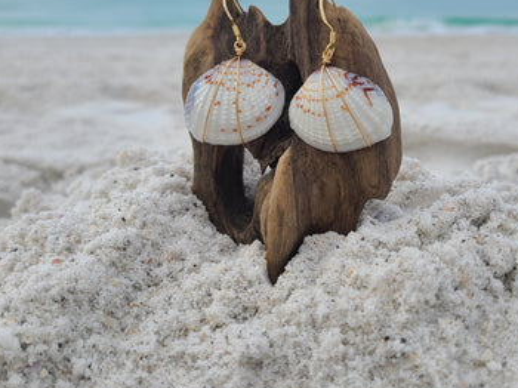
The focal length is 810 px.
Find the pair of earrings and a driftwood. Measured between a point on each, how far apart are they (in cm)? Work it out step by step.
Pair of earrings: pixel (310, 108), depth ≈ 22.6 cm
Driftwood: pixel (289, 160), depth ≈ 23.2 cm
Offset in the image plane ≈ 1.6 cm
Depth offset = 23.2 - 22.6 = 0.6 cm
Straight-line distance = √(offset in the image plane² + depth offset²) = √(1.6² + 0.6²) = 1.7 cm
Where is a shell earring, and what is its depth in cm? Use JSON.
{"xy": [339, 105], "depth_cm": 22.4}
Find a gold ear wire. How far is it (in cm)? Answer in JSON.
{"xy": [332, 30], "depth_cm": 23.4}
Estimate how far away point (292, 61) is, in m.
0.250
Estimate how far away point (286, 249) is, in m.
0.228
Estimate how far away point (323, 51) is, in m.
0.240
